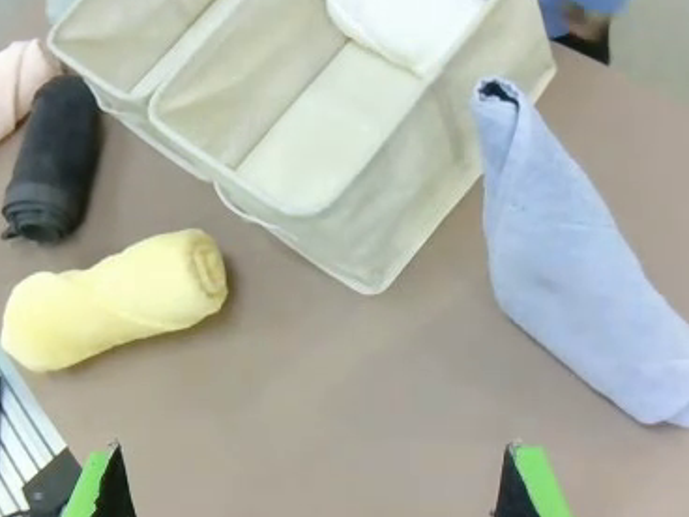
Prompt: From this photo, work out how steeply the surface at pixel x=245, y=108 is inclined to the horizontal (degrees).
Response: 88

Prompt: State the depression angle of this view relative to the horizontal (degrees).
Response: 59

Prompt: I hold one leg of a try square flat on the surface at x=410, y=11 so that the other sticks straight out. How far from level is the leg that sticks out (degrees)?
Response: 63

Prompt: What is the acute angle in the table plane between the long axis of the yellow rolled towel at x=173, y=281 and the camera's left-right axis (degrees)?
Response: 10

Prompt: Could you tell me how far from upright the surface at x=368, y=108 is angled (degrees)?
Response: 89

